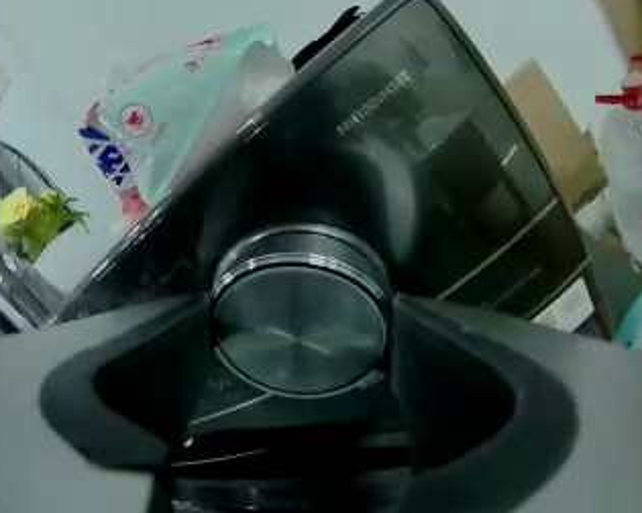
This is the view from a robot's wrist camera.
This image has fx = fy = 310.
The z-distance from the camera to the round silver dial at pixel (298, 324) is 9.9 centimetres.
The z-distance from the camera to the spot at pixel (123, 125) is 17.2 centimetres.
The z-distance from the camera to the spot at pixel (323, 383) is 11.1 centimetres.
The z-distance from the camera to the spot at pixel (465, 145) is 9.3 centimetres.
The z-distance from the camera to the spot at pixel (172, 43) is 66.5 centimetres.
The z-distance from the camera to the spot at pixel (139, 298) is 12.6 centimetres.
